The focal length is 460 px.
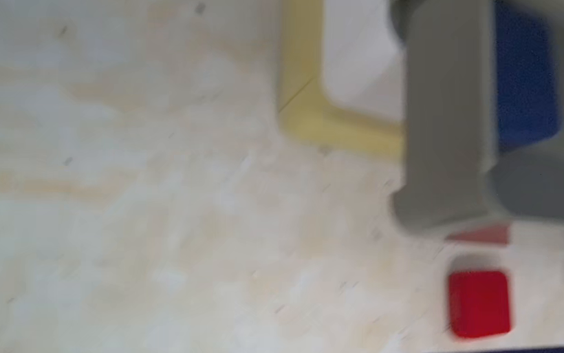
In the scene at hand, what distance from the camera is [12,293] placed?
27.7 centimetres

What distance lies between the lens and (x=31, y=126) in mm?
293

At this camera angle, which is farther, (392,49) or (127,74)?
(127,74)

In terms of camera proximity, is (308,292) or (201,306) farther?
(308,292)

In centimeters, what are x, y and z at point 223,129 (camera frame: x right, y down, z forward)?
(-3.1, -2.6, 32.4)

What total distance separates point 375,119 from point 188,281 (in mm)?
141

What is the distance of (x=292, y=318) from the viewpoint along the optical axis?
0.315 meters

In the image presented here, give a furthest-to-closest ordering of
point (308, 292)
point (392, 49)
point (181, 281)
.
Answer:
point (308, 292) → point (181, 281) → point (392, 49)

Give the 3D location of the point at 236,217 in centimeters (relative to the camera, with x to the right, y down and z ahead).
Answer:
(-2.4, 2.5, 31.7)

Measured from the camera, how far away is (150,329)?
291 millimetres

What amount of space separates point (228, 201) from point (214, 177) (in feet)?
0.052

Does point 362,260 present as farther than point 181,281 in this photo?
Yes

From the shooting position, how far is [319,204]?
0.336m

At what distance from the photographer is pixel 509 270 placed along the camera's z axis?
0.385 m

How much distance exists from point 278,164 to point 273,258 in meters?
0.059

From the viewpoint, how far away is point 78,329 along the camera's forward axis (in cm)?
28.2

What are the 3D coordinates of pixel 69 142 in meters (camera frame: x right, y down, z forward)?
(-0.101, -0.015, 0.297)

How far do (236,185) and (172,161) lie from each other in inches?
1.47

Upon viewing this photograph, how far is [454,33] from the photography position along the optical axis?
16.3cm

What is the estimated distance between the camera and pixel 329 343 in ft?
1.050

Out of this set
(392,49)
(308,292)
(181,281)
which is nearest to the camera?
(392,49)

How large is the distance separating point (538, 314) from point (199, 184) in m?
0.316

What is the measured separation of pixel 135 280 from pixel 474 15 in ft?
0.740
